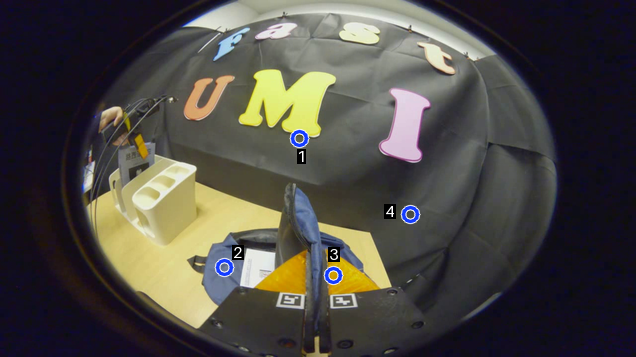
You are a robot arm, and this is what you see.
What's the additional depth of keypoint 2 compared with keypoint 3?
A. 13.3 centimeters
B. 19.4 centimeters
B.

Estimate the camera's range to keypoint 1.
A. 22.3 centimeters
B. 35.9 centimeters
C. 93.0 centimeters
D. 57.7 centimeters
D.

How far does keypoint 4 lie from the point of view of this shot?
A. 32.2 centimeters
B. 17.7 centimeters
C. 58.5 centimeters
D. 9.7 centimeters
C.

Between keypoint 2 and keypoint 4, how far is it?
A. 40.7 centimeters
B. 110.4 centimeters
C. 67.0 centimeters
C.

